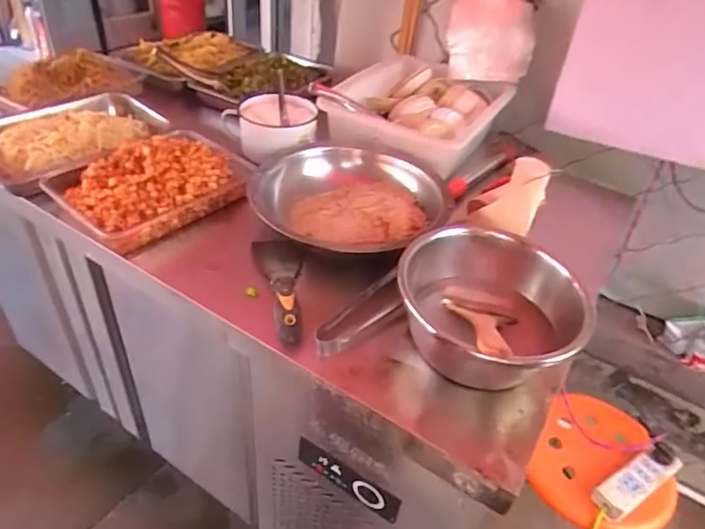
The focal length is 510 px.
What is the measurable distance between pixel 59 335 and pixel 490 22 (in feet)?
3.844

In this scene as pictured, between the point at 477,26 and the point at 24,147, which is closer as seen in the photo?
the point at 24,147

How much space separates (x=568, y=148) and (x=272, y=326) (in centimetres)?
78.4

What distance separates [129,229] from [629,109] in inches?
37.09

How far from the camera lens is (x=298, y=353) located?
60.6 cm

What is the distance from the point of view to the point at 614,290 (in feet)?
3.808

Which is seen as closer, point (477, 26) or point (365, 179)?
point (365, 179)

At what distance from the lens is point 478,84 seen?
1.052 metres

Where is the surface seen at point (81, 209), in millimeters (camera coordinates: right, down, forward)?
(-382, -77, 716)

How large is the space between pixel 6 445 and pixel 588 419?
4.610 ft

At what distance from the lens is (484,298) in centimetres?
67.1

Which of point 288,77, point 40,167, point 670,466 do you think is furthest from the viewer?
point 288,77

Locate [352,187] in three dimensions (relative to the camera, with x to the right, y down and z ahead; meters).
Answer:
(0.000, -0.132, 0.882)

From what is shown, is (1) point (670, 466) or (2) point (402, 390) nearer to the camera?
(2) point (402, 390)

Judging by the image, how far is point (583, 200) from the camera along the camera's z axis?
1.020 metres

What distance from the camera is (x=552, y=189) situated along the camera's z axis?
1.027 m

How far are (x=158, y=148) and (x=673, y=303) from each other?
1.086m

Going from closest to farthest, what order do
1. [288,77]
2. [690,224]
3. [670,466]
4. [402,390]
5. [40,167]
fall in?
[402,390] < [40,167] < [670,466] < [690,224] < [288,77]

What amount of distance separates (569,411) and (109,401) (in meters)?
0.978

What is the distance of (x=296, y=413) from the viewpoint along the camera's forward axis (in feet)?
2.232

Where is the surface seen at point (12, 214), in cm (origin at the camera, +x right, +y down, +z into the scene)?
(-56.5, -8.3, 84.4)

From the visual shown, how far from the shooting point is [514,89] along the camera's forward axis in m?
1.080

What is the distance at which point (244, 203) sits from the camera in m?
0.832
